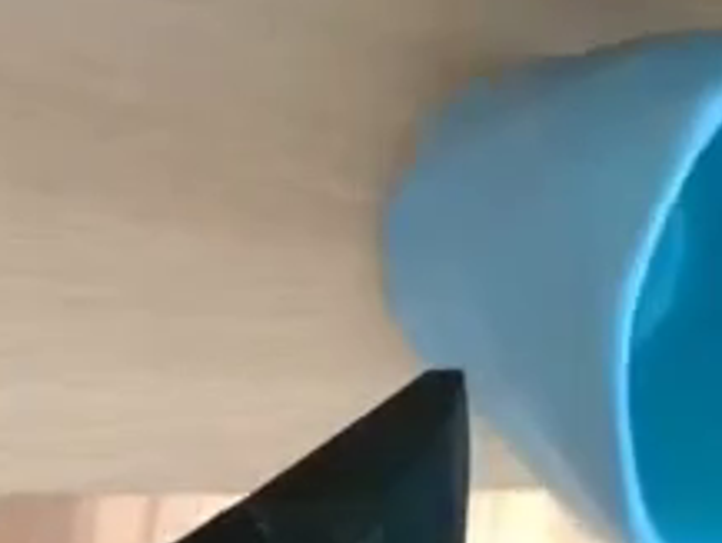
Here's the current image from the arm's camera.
Q1. What's the as-the-crow-flies distance from the spot at 148,368 to the spot at 281,411? In millimeters, please. Digits only.
A1. 27

Q2. What's the as-the-crow-flies distance from the spot at 424,444 to the spot at 370,114? In millimeters, please. Digits only.
A2. 129

Q3. What's the as-the-crow-flies distance from the spot at 337,381 to the spot at 264,134? In millimeters, please. Digits only.
A3. 50

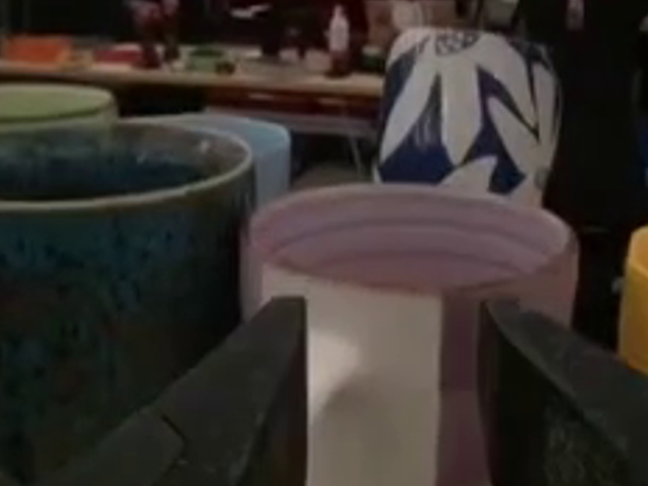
Q4. What's the as-the-crow-flies distance from the spot at 12,473 to the spot at 132,68? In millimeters, please. Digits only.
A4. 3240

Q5. What's the as-the-crow-flies distance from the spot at 389,233 to the spot at 305,115? In millimeters, please. Digits only.
A5. 3082

Q6. What's the as-the-crow-flies distance from the spot at 403,328 to the spot at 185,60? In millimeters, please. Digits only.
A6. 3396

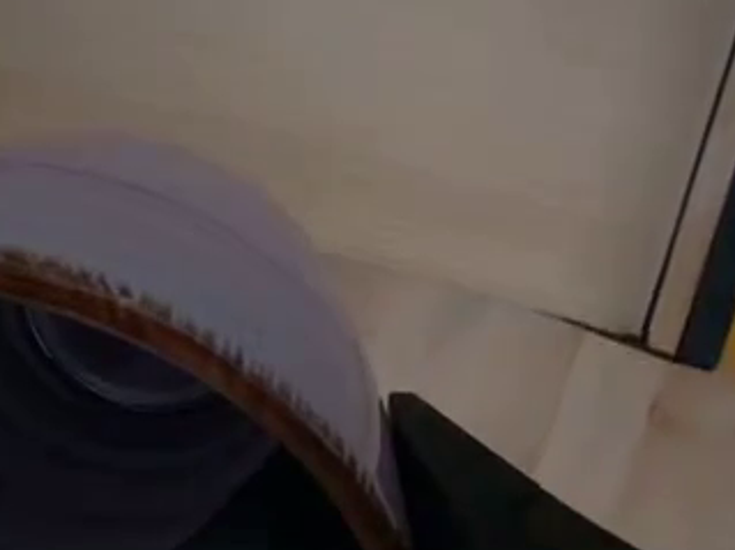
Q7. What's the as-the-crow-flies distance from the spot at 694,51 to the spot at 729,111? In millimeters, please. Digits only.
A7. 19

Q8. What's the as-the-crow-flies distance from the spot at 392,456 to the spot at 302,219? In millimeters, please. Digits only.
A8. 116

Q9. What's the as-the-crow-flies distance from the spot at 607,369 to the spot at 162,123? In millimeters, please. Digits only.
A9. 260

